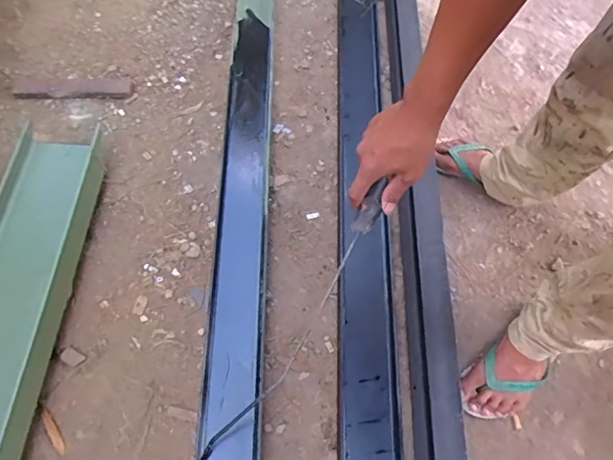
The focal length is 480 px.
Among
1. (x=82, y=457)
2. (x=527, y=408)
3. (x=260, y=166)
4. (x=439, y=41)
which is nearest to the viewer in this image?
(x=439, y=41)

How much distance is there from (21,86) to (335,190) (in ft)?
2.61

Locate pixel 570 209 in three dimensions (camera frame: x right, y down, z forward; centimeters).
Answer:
(58.5, -4.5, 107.2)

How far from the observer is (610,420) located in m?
0.86

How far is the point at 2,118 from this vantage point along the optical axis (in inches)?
42.64

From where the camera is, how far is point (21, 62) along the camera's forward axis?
1.16m

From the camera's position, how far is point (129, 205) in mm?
999

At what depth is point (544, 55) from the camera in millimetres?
1286

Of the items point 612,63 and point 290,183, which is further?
point 290,183

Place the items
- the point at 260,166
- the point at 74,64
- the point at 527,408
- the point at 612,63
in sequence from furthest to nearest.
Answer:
the point at 74,64 → the point at 260,166 → the point at 527,408 → the point at 612,63

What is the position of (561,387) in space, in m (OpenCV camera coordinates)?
(0.462, 0.286, 0.878)

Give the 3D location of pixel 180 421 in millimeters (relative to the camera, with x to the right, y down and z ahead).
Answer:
(-219, 331, 820)

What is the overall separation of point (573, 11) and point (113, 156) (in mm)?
1329

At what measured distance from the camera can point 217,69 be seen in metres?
1.21

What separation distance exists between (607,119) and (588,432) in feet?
1.76

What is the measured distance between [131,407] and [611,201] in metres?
1.09

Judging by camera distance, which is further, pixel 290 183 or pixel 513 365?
pixel 290 183

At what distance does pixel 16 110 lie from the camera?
109.4 centimetres

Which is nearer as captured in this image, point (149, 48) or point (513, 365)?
point (513, 365)

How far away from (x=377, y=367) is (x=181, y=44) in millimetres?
944

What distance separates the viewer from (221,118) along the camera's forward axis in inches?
44.61

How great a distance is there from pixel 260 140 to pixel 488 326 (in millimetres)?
609

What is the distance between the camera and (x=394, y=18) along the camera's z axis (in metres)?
1.19
